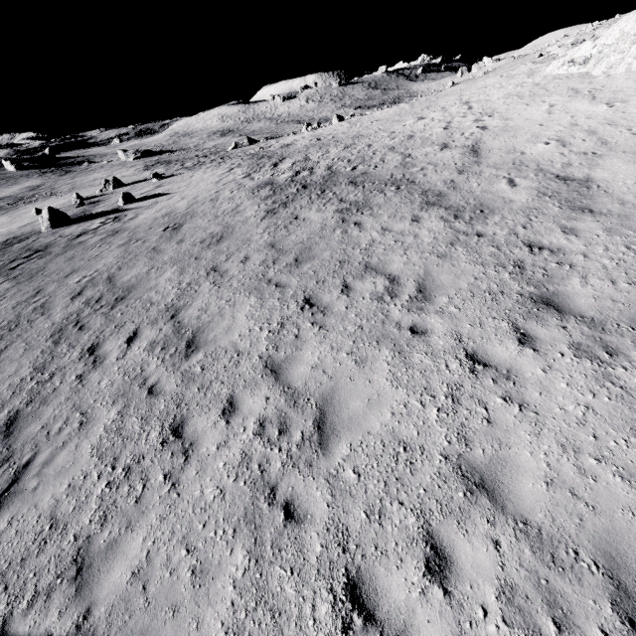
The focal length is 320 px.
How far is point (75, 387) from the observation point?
7.43 m

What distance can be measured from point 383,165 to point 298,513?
16040 millimetres

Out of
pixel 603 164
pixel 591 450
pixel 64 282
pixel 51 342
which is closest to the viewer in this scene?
pixel 591 450

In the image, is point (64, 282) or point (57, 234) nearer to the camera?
point (64, 282)

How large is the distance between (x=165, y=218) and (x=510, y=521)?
17568mm

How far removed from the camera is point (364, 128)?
2775 centimetres

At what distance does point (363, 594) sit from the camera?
3.85m

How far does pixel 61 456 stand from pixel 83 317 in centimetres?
490

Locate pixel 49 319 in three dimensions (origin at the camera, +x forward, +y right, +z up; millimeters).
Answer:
(9820, -8301, -46)

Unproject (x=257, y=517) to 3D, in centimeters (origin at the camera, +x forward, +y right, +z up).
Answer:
(471, -89, -295)

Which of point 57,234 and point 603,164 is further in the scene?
point 57,234

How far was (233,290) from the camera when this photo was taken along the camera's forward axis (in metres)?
9.30

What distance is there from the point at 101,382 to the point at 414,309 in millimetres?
7447

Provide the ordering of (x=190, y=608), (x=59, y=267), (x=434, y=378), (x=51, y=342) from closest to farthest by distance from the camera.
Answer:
(x=190, y=608) → (x=434, y=378) → (x=51, y=342) → (x=59, y=267)

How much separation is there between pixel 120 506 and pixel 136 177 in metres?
44.9

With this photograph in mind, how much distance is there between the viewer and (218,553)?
4461 millimetres

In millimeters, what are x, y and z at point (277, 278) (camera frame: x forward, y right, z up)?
(9383, -1188, 1158)

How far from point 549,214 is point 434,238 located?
3101 mm

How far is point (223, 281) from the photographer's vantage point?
9.80 m

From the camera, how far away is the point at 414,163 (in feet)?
49.4

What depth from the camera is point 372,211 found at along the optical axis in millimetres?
11766

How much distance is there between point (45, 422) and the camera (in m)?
6.78
